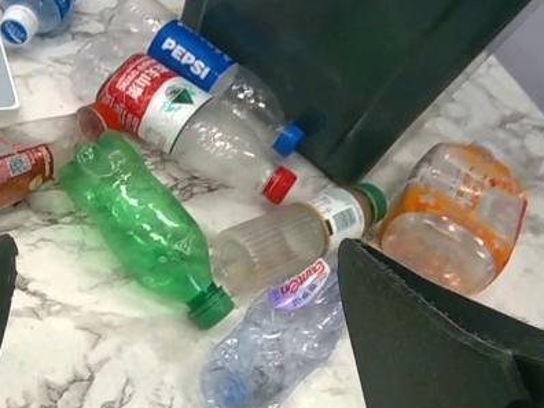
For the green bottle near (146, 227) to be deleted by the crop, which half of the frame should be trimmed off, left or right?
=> left
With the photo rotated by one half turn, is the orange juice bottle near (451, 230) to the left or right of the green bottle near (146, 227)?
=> left
